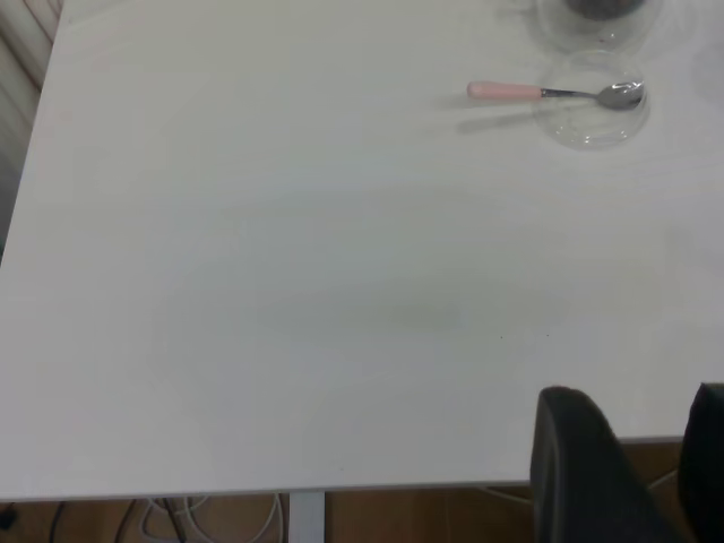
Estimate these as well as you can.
**Question:** Next: the spot at [194, 89] or the spot at [214, 370], which is closer to the camera?
1: the spot at [194, 89] 2: the spot at [214, 370]
**Answer:** 2

**Question:** Depth ordering question: the spot at [686, 317] in front of the spot at [506, 515] relative to the camera?
1: Yes 2: No
**Answer:** 1

**Question:** Range to the spot at [327, 230]?
1: 835 millimeters 2: 534 millimeters
**Answer:** 2

**Question:** Determine whether the spot at [419, 404] is located at a distance greater than 1100 millimeters from the camera.
1: Yes 2: No
**Answer:** 2

**Question:** Please tell me the depth of the spot at [123, 300] as seen from the camera.
1: 1038 millimeters 2: 524 millimeters
**Answer:** 2

